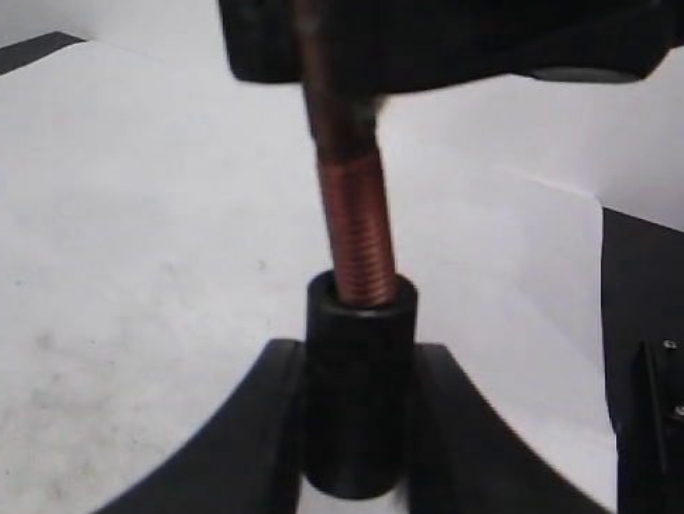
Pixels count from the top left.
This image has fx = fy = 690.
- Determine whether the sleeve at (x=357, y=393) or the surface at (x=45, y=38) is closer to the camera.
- the sleeve at (x=357, y=393)
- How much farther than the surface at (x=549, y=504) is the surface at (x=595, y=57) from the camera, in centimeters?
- roughly 4.1 centimeters
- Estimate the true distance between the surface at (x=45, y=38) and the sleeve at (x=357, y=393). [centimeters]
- roughly 81.3 centimeters
